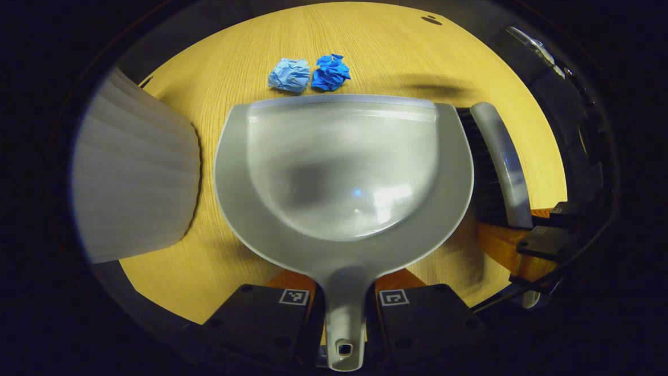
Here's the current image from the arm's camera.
Estimate the distance from the camera to the dustpan at (x=344, y=172). In centimetres, please.
Answer: About 15.0 cm
Point (x=342, y=206) or point (x=412, y=294): which one is nearer the camera?
Answer: Point (x=412, y=294)
Find the depth of point (x=208, y=283). In centimetres, please.
Answer: About 15.5 cm
Distance of point (x=246, y=142) from the lens, in centimetres?
Answer: About 14.9 cm
Is point (x=306, y=298) nearer the camera than point (x=410, y=211), or is it the reverse?
Answer: Point (x=306, y=298)
